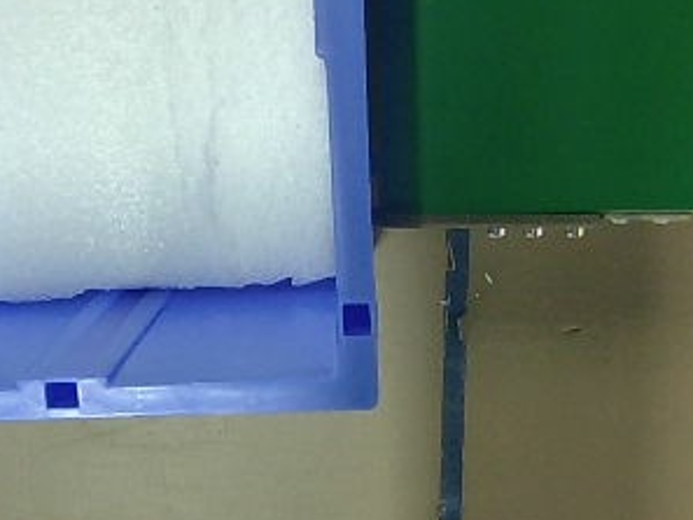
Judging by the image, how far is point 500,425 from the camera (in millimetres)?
482

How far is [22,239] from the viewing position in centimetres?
43.3

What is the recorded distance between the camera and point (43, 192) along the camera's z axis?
430mm

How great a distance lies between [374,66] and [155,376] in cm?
13.5

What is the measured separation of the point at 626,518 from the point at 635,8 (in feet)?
0.757

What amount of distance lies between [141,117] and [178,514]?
0.607 ft

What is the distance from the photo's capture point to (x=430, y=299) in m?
0.471

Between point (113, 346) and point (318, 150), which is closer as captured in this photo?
point (113, 346)

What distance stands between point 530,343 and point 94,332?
19.0cm

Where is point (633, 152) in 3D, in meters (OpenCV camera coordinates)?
(0.101, -0.038, 0.391)

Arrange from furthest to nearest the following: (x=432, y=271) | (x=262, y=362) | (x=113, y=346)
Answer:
(x=432, y=271)
(x=113, y=346)
(x=262, y=362)

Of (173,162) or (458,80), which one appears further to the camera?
(173,162)

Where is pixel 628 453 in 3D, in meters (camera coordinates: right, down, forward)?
(0.125, 0.086, 0.485)

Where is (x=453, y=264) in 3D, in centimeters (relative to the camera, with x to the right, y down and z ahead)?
(4.6, 0.2, 46.8)

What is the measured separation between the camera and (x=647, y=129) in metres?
0.390

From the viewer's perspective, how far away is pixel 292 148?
42.6 centimetres

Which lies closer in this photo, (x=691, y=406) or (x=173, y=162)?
(x=173, y=162)

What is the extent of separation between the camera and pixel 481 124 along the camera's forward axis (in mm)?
391

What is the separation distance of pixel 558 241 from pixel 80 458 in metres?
0.234

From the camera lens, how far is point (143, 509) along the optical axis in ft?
1.607

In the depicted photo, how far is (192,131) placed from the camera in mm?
425

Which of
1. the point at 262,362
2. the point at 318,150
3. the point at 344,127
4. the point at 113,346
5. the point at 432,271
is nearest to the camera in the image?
the point at 344,127

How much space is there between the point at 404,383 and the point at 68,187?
0.551 feet
